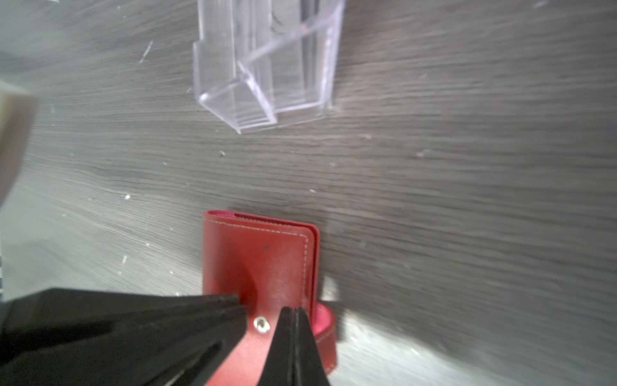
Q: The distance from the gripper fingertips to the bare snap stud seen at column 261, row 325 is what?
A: 1.1 inches
